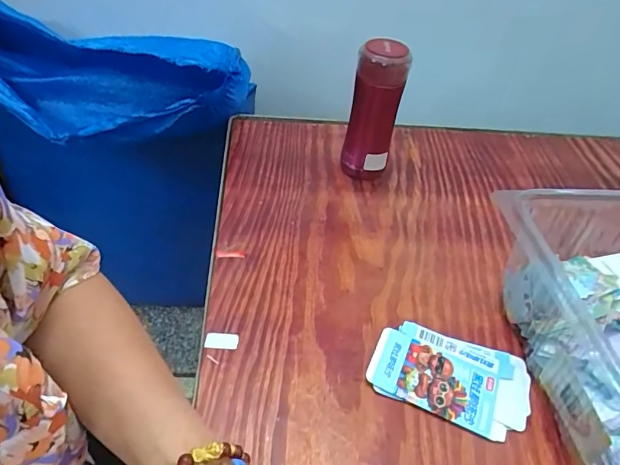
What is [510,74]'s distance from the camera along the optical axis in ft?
2.637

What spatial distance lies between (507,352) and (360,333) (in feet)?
0.507

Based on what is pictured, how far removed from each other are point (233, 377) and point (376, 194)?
346 mm

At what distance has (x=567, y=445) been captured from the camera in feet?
1.312

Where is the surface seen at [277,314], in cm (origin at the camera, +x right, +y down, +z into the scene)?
(-3.5, 8.8, 48.4)

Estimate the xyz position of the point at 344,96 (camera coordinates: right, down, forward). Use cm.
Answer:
(7.7, -30.3, 99.5)

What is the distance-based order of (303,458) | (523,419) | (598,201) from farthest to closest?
(598,201)
(523,419)
(303,458)

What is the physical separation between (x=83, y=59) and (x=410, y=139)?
58.4 centimetres

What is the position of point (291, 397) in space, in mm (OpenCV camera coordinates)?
(-17, 154, 417)

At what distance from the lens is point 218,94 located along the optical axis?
69.1cm

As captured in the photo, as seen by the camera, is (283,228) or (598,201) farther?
(283,228)

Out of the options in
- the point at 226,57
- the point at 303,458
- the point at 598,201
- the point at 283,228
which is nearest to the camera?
the point at 303,458

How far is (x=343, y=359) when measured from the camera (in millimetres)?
449

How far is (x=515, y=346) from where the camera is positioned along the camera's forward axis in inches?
18.80

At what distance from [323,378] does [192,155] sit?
52.4 cm

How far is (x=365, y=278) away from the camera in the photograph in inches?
21.08

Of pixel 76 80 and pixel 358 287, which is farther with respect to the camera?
pixel 76 80

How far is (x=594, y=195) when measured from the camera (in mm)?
470

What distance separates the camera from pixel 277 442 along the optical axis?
1.262 feet

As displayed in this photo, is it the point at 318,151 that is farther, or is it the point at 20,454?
the point at 318,151

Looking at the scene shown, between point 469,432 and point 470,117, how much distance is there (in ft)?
2.615

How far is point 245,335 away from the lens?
46.1cm

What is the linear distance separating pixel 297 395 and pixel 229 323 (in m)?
0.106
